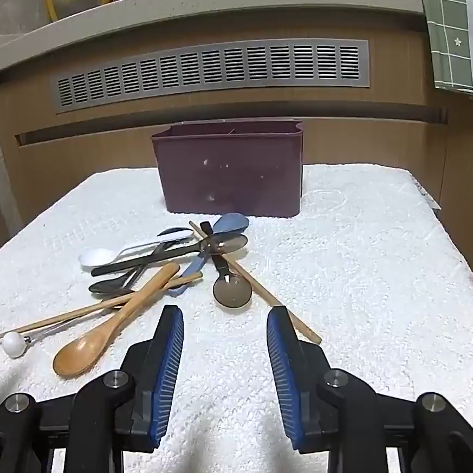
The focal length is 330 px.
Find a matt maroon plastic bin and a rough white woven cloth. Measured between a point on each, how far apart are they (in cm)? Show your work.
Matt maroon plastic bin: at (242, 166), depth ≈ 38.3 cm
Rough white woven cloth: at (365, 264), depth ≈ 30.4 cm
Offset in the image plane ≈ 15.9 cm
Depth offset = 38.3 - 30.4 = 7.9 cm
Distance = sqrt(offset in the image plane^2 + depth offset^2) = sqrt(15.9^2 + 7.9^2) = 17.8 cm
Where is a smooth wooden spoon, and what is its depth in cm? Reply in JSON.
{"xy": [79, 354], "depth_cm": 21.9}
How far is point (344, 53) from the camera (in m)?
0.45
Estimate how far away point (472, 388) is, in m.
0.16
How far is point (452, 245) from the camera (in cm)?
30.7
